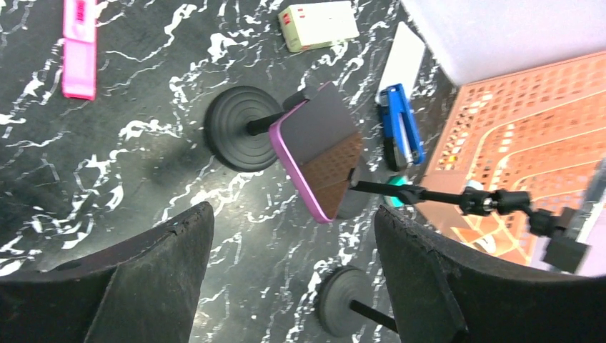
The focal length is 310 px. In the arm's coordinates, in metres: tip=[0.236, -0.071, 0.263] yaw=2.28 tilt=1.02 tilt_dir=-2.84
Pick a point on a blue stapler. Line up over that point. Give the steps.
Blue stapler: pixel (404, 153)
Going straight down, the gripper lands at: (176, 193)
Offset right in the image ≈ 0.380 m
Offset up in the image ≈ 0.067 m
Image right, in the arm's axes = (cos(yaw), sin(yaw)) = (cos(2.28), sin(2.28)) = (-0.651, 0.759)
Image up, in the arm's axes = (-sin(yaw), cos(yaw)) = (-0.759, -0.651)
Move = offset right × image right + offset up × image up = 0.380 × (-0.651, 0.759) + 0.067 × (-0.759, -0.651) = (-0.298, 0.245) m
Target = tip + move = (0.236, -0.071) + (-0.298, 0.245) = (-0.062, 0.174) m
Distance to move = √((-0.298)² + 0.245²) = 0.386 m
Lined up already (within 0.02 m)? 0.386 ≥ 0.02, so no
